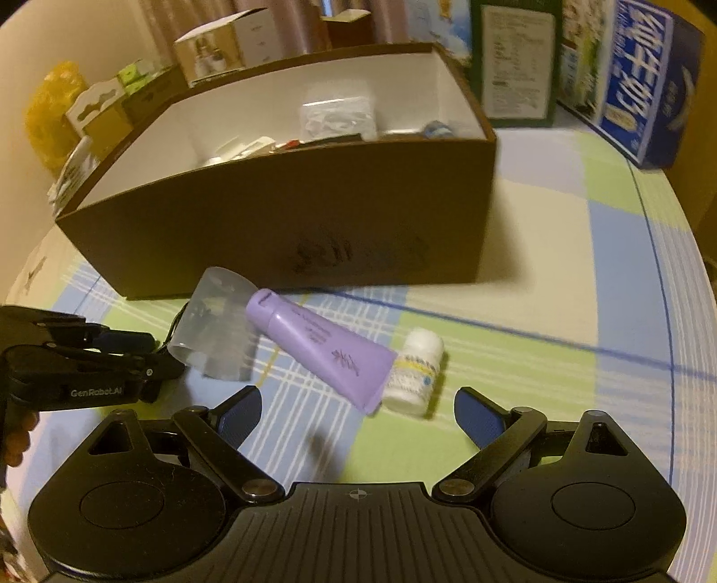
Find out if the point at (x=535, y=264) is farther than 14 inches from the camera
Answer: Nope.
Which has the lower depth value, the point at (x=166, y=213) or the point at (x=223, y=306)? Use a full sentence.
Answer: In the comparison between the point at (x=166, y=213) and the point at (x=223, y=306), the closer to the camera is the point at (x=166, y=213).
Which is the far one, the point at (x=337, y=301) or the point at (x=434, y=184)? Use a full sentence.
Answer: Of the point at (x=337, y=301) and the point at (x=434, y=184), the one sitting further away is the point at (x=337, y=301).
How much is the distance from the point at (x=223, y=306) to the point at (x=535, y=264) in inches? No need to be exact. Use a full sentence.
Answer: The actual distance between the point at (x=223, y=306) and the point at (x=535, y=264) is close to 9 inches.
Tell me the distance from the camera to the point at (x=295, y=253). Use inches. No need to be exact. Use a full sentence.
Answer: From the lens, the point at (x=295, y=253) is about 9 inches away.
Report the depth value at the point at (x=333, y=347). Use inches. No need to be exact. Use a full sentence.
Answer: From the lens, the point at (x=333, y=347) is about 8 inches away.
Let me check the distance from the point at (x=295, y=253) to the point at (x=166, y=213). Use inches. No need to be exact. Use a full sentence.
Answer: The segment joining the point at (x=295, y=253) and the point at (x=166, y=213) has a length of 4 inches.
